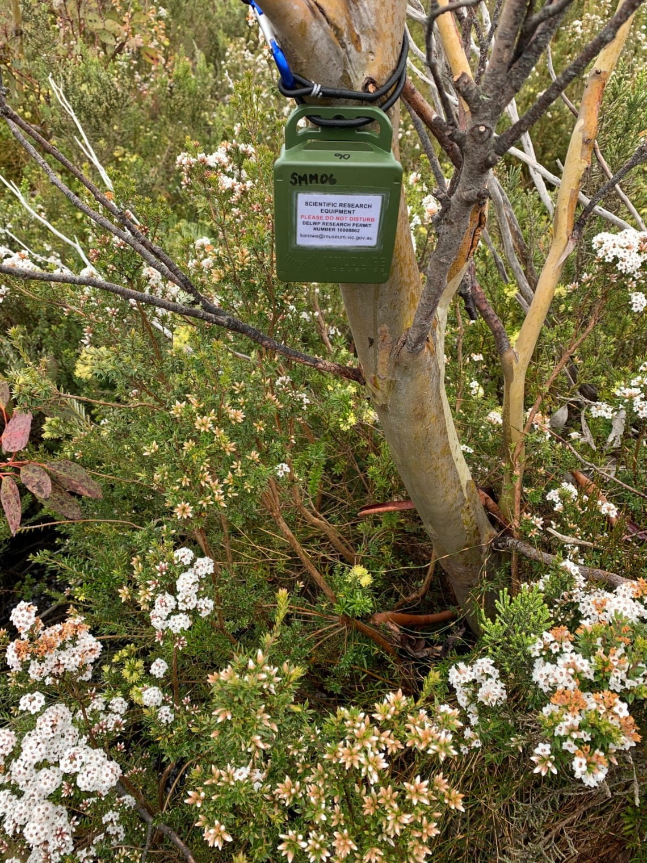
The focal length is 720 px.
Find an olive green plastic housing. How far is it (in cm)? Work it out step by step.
Position in the image: (336, 199)
Edge pixels: (331, 280), (341, 107)
Apparent size = sqrt((341 - 331)^2 + (280 - 107)^2) = 173 px
Real size ≈ 14.6 cm
Distance from the camera = focal length * real size / apparent size = 720 * 14.6 / 173 = 60.8 cm
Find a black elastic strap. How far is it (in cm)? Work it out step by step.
Position in the image: (355, 95)
Edge pixels: (283, 95), (406, 81)
Apparent size = sqrt((406 - 283)^2 + (95 - 81)^2) = 124 px
Real size ≈ 10.2 cm
Distance from the camera = focal length * real size / apparent size = 720 * 10.2 / 124 = 59.2 cm
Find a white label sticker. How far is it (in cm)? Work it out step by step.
Position in the image: (337, 219)
Edge pixels: (297, 219), (379, 219)
Apparent size = 379 - 297 = 82 px
Real size ≈ 7.0 cm
Distance from the camera = focal length * real size / apparent size = 720 * 7.0 / 82 = 61.5 cm
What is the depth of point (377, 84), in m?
0.602
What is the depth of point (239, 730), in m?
0.650
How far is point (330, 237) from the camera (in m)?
0.625
